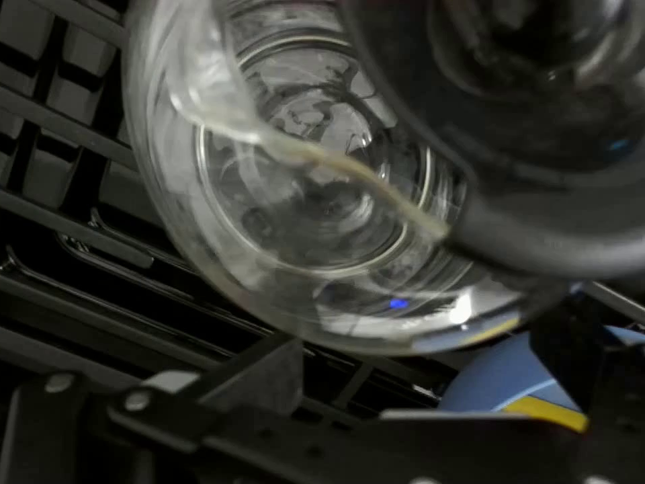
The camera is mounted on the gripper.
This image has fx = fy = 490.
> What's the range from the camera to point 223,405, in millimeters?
107 mm, roughly.
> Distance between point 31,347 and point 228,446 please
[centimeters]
It comes to 26.0 cm.
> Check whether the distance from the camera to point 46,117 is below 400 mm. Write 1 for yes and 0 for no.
1
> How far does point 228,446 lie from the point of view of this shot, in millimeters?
88 mm or so.
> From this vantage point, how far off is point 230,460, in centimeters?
8.9 cm, roughly.
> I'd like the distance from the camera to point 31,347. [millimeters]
292 mm or so.
